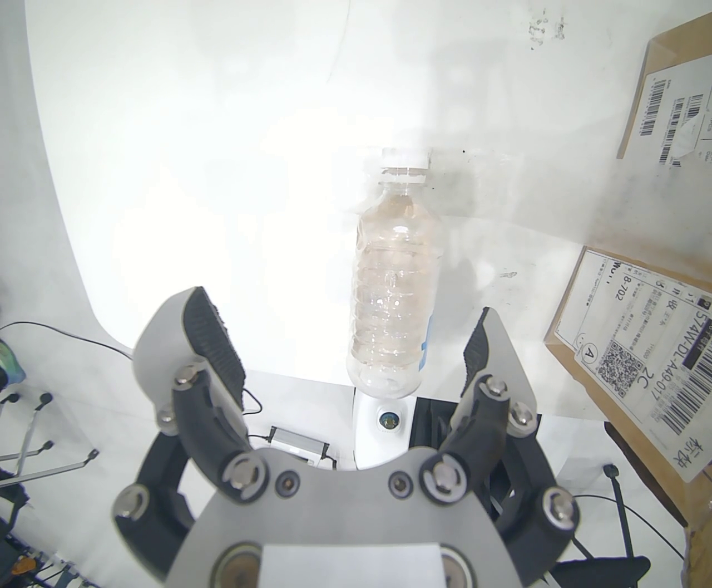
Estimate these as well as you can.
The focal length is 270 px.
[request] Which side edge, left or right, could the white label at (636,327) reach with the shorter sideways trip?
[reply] Right.
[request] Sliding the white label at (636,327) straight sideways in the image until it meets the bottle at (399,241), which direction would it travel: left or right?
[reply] Left.
